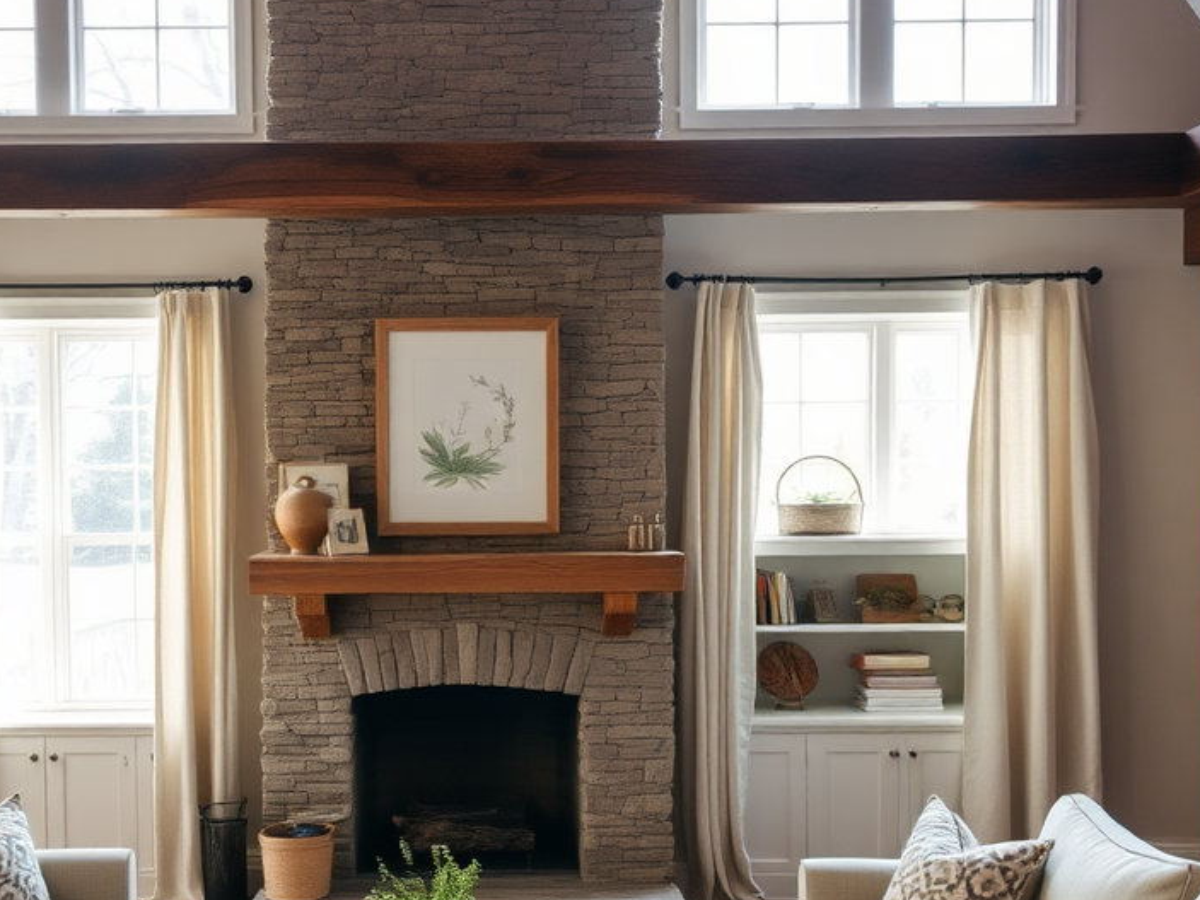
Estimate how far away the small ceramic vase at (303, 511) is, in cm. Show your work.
Edge pixels: (304, 478), (304, 554)
Physical size ≈ 28.3 cm
Size in pixels = 554 - 478 = 76 px
Focal length ≈ 1720 px
Depth = focal length × physical size / size in pixels = 1720 × 28.3 / 76 = 640.5 cm
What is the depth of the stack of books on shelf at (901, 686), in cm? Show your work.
Edge pixels: (857, 686), (940, 686)
Physical size ≈ 33.9 cm
Size in pixels = 940 - 857 = 83 px
Depth = focal length × physical size / size in pixels = 1720 × 33.9 / 83 = 702.5 cm
